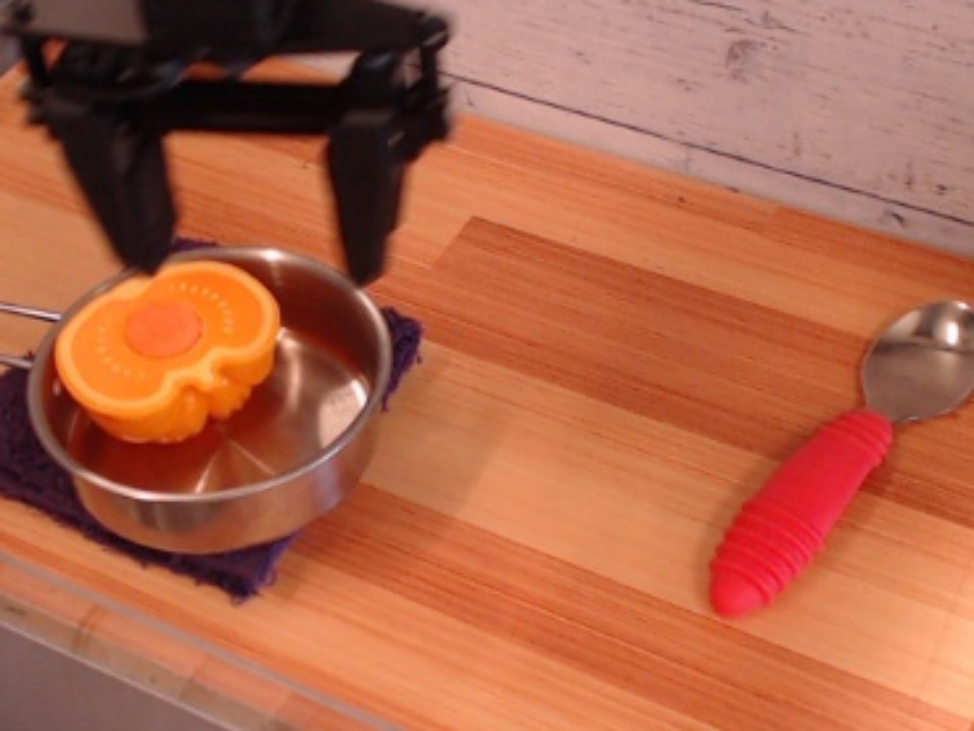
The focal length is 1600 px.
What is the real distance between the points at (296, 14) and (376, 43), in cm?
2.2
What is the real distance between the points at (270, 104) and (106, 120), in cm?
3.7
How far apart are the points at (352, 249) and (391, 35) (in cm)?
5.5
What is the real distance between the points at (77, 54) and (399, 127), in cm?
7.7
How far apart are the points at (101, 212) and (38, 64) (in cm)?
3.7
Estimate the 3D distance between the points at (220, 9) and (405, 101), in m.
0.046
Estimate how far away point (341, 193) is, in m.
0.366
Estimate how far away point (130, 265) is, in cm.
39.2
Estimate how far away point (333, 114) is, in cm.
35.7
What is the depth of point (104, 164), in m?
0.370
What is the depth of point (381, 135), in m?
0.354
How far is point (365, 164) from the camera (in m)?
0.359
